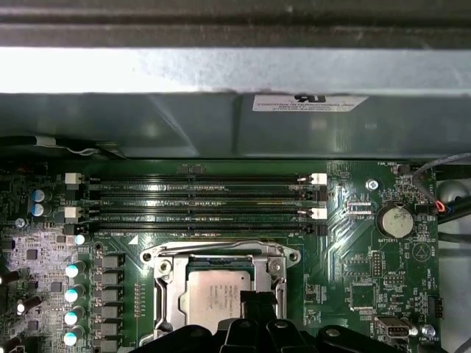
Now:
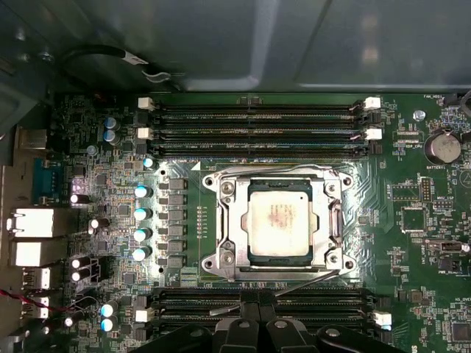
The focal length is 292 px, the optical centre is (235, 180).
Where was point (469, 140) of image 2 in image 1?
[423, 212]
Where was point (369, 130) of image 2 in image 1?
[314, 209]
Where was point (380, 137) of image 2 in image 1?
[324, 216]
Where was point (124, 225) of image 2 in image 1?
[56, 303]
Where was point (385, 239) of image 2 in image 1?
[332, 317]
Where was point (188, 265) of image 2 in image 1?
[125, 345]
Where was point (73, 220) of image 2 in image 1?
[2, 299]
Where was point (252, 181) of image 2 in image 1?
[190, 258]
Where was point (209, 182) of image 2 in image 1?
[147, 257]
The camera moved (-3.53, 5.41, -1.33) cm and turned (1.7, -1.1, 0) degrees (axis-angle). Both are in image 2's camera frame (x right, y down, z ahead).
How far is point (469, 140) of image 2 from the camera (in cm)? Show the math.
In image 1: (423, 212)
Lens distortion: small
With the camera's turn undone = (423, 212) rotated by (-1.7, 1.1, 0) degrees = (432, 221)
Parallax in y = 221 − 140 = 81 px
Pixels from centre = 221 − 180 = 41 px
Depth = (focal length × move down − pixels from centre × move ahead) / parallax = (292 × 5.41 − 41 × (-1.33)) / 81 = (1579.72 − (-54.53)) / 81 = 1634.25 / 81 = 20.2 cm
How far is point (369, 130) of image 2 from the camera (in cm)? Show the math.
In image 1: (314, 209)
Lens distortion: small
With the camera's turn undone = (314, 209) rotated by (-1.7, 1.1, 0) degrees = (320, 218)
Parallax in y = 218 − 130 = 88 px
Pixels from centre = 218 − 180 = 38 px
Depth = (focal length × move down − pixels from centre × move ahead) / parallax = (292 × 5.41 − 38 × (-1.33)) / 88 = (1579.72 − (-50.54)) / 88 = 1630.26 / 88 = 18.5 cm
